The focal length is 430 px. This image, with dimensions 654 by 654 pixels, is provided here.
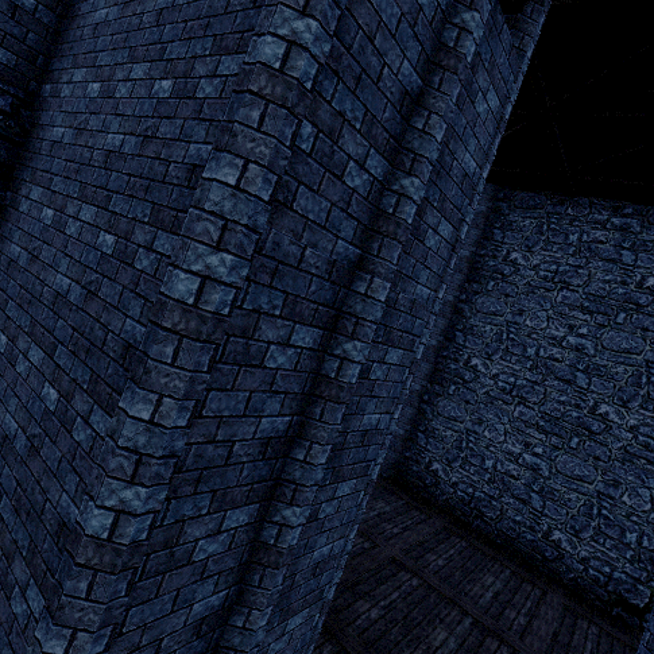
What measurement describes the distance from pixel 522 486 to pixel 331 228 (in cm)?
1128

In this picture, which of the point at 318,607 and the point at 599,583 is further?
the point at 599,583

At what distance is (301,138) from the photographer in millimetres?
2729

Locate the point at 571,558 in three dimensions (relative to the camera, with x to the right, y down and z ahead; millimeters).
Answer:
(6139, 5782, 10938)

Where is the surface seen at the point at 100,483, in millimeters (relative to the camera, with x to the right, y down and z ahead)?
(-1363, 936, 2729)

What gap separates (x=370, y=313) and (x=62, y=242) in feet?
10.9

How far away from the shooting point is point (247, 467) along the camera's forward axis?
3.38 meters

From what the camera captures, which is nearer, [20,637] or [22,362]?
[20,637]

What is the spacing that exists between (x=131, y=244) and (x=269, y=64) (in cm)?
200

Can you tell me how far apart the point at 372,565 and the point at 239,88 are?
8.85 metres

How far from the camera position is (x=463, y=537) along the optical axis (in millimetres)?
11470

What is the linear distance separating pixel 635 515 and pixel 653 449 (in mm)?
1623

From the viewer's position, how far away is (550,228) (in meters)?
12.3

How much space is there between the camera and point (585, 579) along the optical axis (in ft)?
35.1

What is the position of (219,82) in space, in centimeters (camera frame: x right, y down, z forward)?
(-86, -196, 338)

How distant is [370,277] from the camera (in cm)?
362

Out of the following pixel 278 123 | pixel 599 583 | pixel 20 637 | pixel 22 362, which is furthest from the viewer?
pixel 599 583

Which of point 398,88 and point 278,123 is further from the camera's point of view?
point 398,88

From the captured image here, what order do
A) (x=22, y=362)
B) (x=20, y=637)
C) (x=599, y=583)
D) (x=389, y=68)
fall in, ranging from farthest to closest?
(x=599, y=583)
(x=22, y=362)
(x=20, y=637)
(x=389, y=68)

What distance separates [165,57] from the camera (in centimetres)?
396

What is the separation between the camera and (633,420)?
10.5m

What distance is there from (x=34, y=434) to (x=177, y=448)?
222cm

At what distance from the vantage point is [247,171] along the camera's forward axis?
256 centimetres
